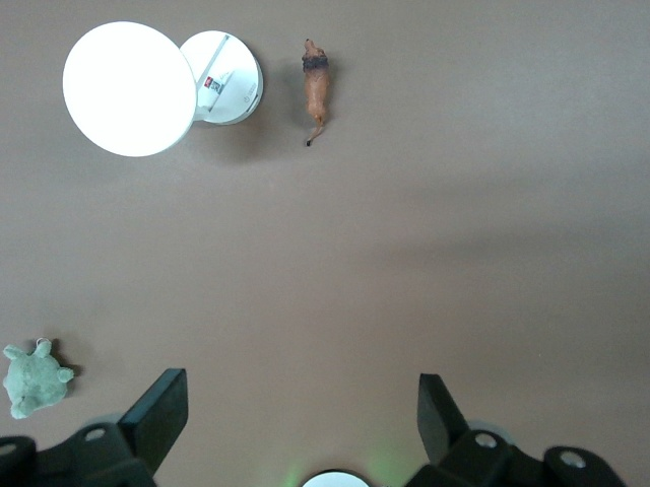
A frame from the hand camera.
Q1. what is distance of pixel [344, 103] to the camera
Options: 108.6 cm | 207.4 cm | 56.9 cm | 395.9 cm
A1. 56.9 cm

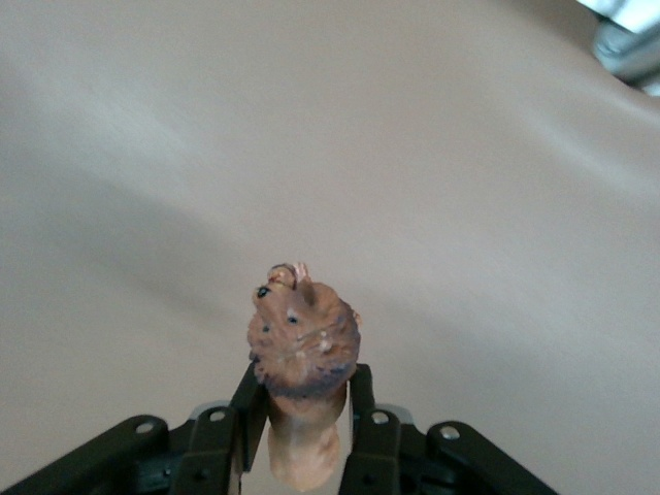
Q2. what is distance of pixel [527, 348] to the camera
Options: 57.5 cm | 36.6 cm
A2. 36.6 cm

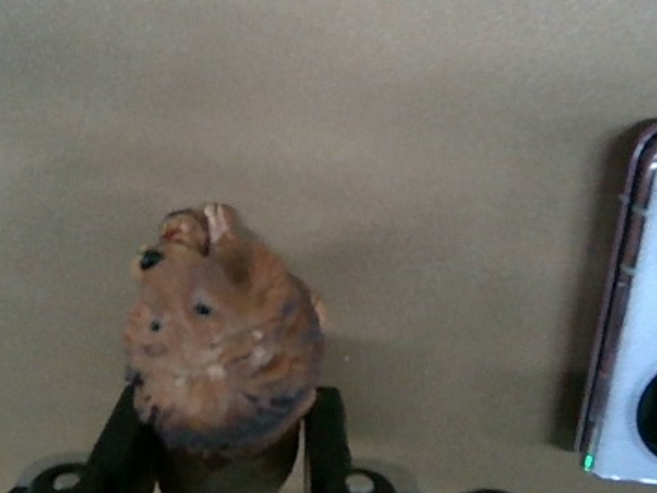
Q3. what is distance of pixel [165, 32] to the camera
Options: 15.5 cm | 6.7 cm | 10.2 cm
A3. 15.5 cm

